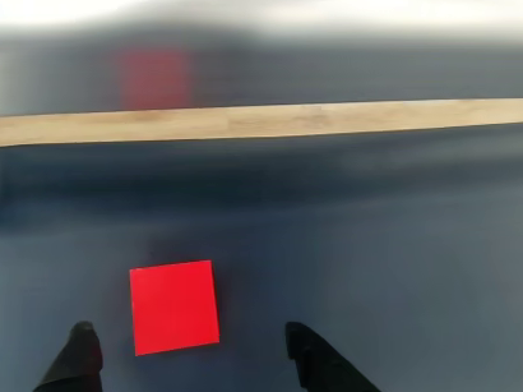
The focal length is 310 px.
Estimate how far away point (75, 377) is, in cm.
8.9
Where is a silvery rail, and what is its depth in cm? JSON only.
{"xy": [240, 31], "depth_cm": 7.4}
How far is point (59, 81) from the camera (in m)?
0.078
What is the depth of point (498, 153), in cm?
18.5
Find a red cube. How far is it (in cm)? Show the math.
Pixel: (174, 305)
Opposite edges: (131, 313), (216, 302)
Size in pixels = sqrt((216 - 131)^2 + (313 - 302)^2) = 86 px
Physical size ≈ 3.0 cm
Distance from the camera = focal length * physical size / size in pixels = 310 * 3.0 / 86 = 10.8 cm
